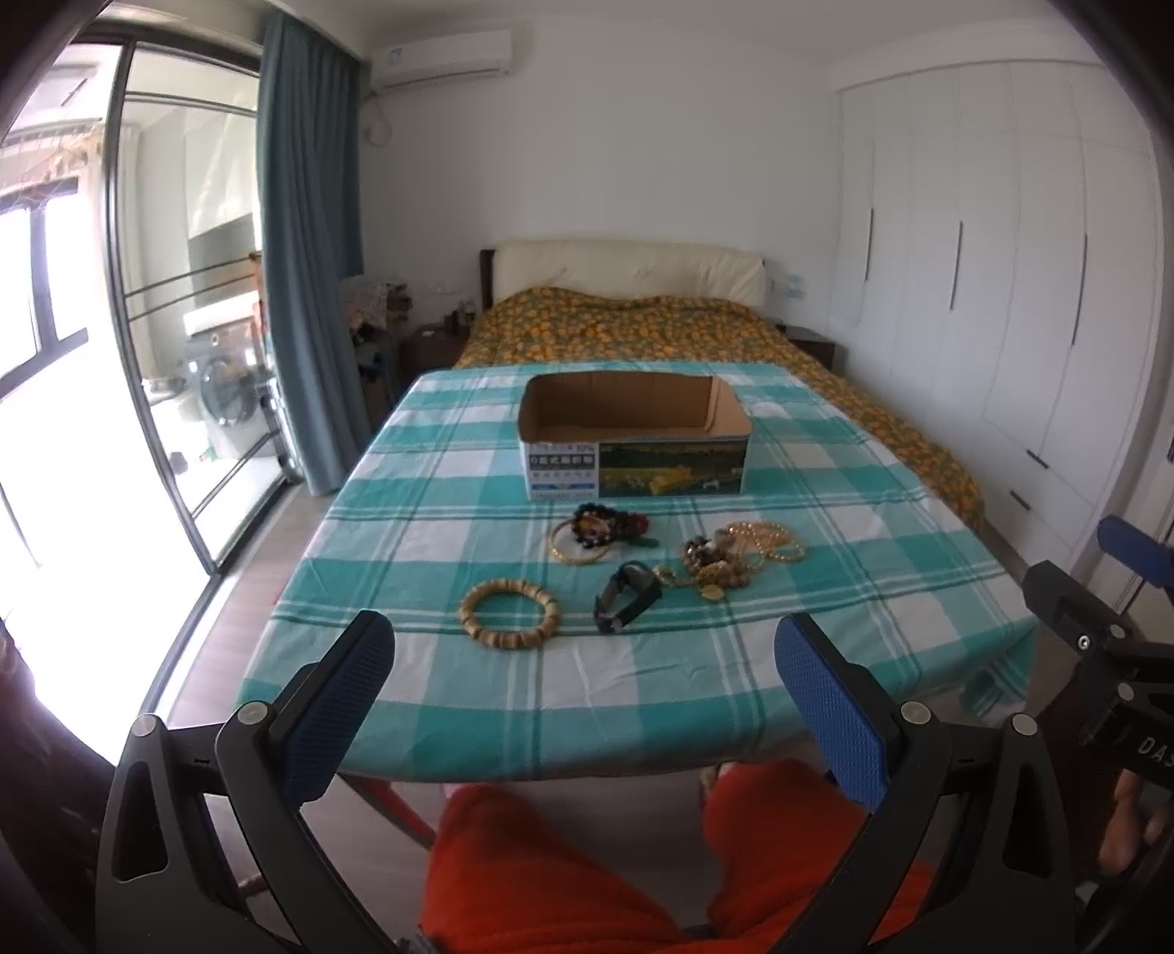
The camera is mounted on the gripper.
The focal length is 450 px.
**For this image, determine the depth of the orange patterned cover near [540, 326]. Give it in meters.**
Approximately 2.219 m

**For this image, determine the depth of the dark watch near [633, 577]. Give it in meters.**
Approximately 0.403 m

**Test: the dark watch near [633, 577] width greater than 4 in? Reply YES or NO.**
NO

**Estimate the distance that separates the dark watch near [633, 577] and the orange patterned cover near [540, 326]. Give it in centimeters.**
Approximately 204.6 cm

